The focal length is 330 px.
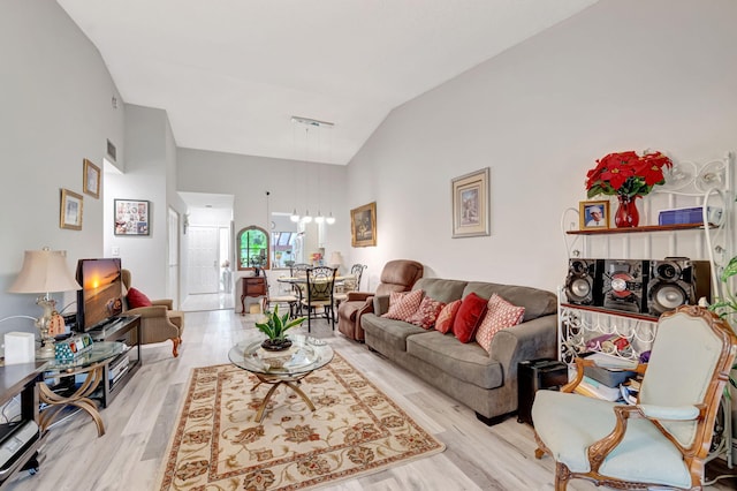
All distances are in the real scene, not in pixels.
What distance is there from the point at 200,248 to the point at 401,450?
9.65 metres

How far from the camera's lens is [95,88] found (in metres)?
3.75

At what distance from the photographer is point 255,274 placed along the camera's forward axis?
22.8 feet

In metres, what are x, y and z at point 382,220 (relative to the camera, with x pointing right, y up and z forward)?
(0.26, 0.45, 5.95)

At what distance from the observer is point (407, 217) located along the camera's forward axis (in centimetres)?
518

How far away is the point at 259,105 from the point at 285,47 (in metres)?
1.83

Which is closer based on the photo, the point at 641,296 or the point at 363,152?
the point at 641,296

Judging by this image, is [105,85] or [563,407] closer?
[563,407]

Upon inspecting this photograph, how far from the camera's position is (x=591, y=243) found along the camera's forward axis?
269 centimetres

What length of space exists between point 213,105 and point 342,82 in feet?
7.27

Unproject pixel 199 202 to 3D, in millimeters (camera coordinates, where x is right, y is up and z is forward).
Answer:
(-3971, 1016, 7793)

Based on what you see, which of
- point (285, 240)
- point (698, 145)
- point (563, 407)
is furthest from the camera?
point (285, 240)

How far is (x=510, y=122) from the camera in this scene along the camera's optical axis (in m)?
3.32

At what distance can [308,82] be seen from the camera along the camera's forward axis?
14.0 ft

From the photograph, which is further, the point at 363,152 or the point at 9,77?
the point at 363,152

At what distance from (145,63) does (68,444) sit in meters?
4.01

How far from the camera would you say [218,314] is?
674 cm

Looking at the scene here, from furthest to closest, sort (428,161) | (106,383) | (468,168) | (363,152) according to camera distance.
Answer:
(363,152) → (428,161) → (468,168) → (106,383)

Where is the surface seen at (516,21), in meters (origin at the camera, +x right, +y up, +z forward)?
(1.30, 1.97, 2.91)

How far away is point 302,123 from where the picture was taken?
576cm

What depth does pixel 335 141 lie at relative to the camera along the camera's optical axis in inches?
256

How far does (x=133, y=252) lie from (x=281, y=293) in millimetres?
3035

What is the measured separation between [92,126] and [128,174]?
4.69 ft
